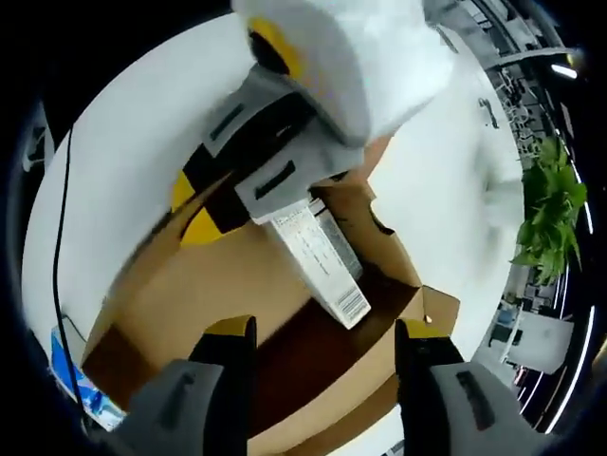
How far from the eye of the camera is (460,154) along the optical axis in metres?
0.341

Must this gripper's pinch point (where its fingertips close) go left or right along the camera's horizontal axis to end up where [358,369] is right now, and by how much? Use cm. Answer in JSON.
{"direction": "right", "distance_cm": 2.4}

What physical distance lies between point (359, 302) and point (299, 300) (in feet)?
0.235

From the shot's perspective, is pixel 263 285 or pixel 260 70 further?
pixel 263 285

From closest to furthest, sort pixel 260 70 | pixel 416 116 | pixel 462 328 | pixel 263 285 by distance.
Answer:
pixel 260 70
pixel 263 285
pixel 416 116
pixel 462 328

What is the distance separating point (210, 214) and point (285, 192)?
4.9 centimetres

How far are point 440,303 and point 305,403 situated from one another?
0.147 metres

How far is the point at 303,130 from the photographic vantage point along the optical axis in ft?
0.264

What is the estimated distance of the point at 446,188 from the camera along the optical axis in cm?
31.1

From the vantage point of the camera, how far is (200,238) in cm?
11.3

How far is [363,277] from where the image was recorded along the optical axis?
0.654 feet

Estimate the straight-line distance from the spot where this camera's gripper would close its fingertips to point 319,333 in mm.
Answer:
65

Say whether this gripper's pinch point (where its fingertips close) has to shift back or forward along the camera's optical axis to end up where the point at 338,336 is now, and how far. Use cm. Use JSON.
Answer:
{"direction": "forward", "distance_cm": 3.5}

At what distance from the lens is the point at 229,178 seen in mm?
98

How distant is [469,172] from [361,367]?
0.479 meters

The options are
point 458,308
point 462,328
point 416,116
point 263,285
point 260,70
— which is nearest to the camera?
point 260,70

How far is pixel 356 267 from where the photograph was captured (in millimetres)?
198

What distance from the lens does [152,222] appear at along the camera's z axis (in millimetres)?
144

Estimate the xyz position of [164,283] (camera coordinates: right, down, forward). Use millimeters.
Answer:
(-145, 49, 147)

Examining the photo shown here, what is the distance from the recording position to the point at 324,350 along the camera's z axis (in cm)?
15.7

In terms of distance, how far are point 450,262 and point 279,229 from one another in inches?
14.02

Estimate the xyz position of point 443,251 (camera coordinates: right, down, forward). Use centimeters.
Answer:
(23.4, 3.5, 31.4)

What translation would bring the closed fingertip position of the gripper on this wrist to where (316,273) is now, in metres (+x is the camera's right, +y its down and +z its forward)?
(-0.011, -0.025, 0.018)

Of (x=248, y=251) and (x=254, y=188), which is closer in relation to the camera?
(x=254, y=188)

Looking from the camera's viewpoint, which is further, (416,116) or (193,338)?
(416,116)

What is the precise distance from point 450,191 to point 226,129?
388mm

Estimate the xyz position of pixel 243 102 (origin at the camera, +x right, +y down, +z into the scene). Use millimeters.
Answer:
(-37, -66, 81)
